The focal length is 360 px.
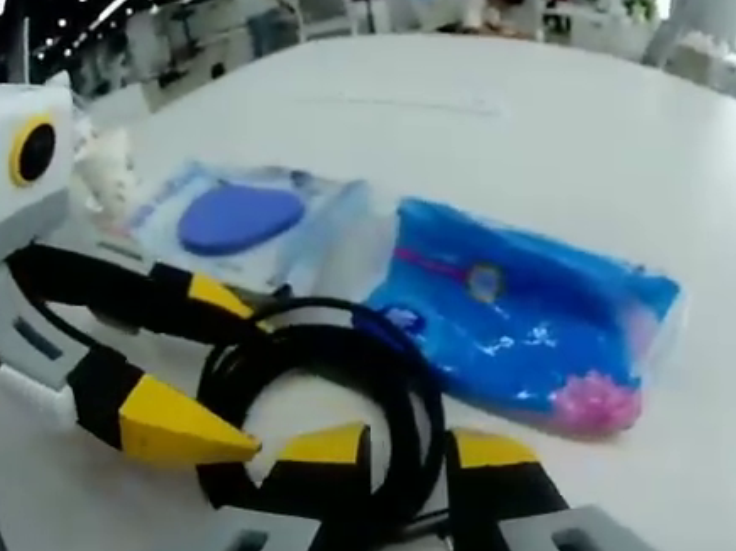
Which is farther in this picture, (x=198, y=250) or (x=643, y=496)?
(x=198, y=250)

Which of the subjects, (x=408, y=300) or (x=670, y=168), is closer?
(x=408, y=300)

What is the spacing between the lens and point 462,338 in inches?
5.75

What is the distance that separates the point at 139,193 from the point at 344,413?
317 millimetres

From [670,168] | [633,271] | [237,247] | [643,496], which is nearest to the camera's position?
[643,496]

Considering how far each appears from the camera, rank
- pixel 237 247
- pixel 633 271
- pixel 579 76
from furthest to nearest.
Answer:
pixel 579 76, pixel 237 247, pixel 633 271

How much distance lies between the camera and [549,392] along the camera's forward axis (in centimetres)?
12.1

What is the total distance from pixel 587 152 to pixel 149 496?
1.295ft

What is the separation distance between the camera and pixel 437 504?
115 millimetres

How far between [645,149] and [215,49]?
5583 millimetres

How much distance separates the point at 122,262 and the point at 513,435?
0.614 feet

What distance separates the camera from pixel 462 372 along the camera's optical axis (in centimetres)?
13.8

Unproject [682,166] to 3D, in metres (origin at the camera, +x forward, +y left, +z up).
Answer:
(0.240, -0.306, 0.109)

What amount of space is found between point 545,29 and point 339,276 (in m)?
3.032

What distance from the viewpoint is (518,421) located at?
0.126m

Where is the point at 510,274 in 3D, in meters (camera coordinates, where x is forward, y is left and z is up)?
(0.147, -0.061, 0.000)

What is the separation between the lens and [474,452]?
8.8 centimetres

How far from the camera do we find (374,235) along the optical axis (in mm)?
221

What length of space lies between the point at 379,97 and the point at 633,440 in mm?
444

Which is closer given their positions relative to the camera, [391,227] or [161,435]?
[161,435]

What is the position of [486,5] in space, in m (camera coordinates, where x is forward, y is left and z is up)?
(1.761, -0.720, 1.768)

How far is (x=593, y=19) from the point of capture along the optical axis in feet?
5.717

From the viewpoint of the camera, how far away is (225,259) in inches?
8.42
